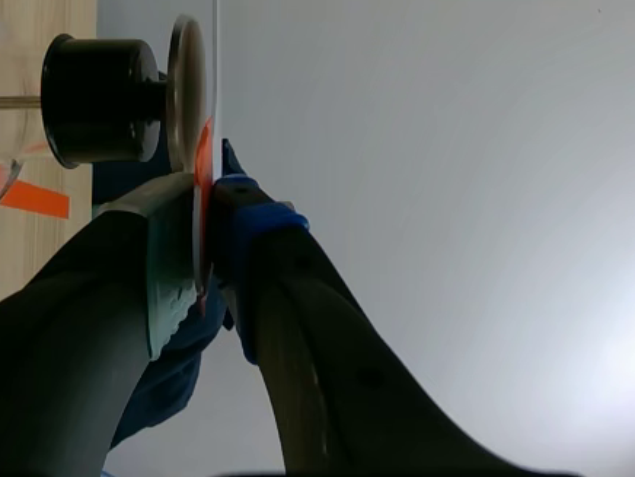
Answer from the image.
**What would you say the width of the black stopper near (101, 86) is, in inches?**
Around 1.3 inches, I'd say.

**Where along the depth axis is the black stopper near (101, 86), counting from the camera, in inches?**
6.0 inches from the camera.

